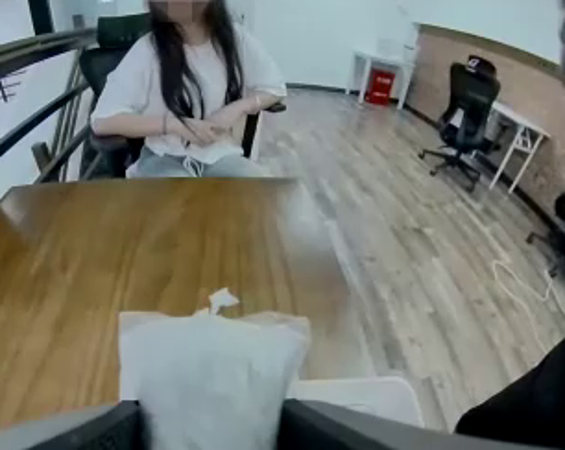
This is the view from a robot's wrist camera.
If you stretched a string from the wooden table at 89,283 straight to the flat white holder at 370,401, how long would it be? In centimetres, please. 32.4
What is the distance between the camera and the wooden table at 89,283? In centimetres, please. 28.0
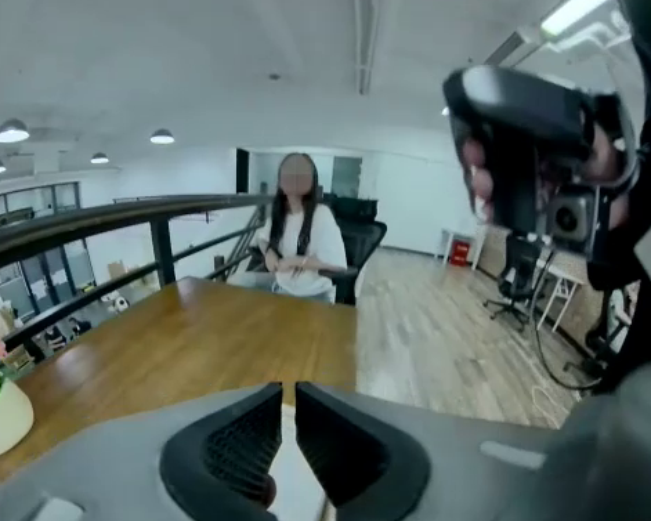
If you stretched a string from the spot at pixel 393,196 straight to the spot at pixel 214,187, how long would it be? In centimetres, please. 456.9
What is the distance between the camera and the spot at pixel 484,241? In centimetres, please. 428.9
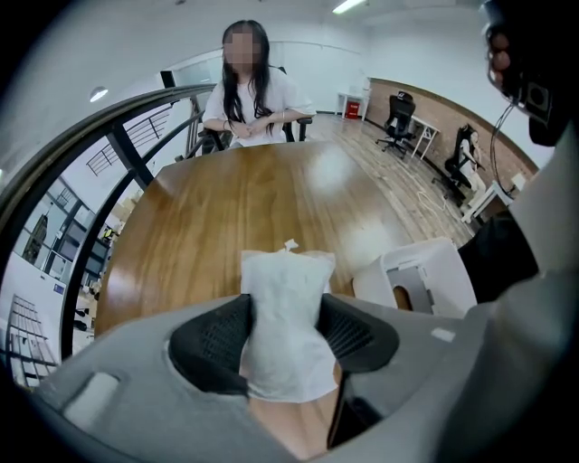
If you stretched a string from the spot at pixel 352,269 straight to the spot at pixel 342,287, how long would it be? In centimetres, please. 2.9
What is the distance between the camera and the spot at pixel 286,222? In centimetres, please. 21.0
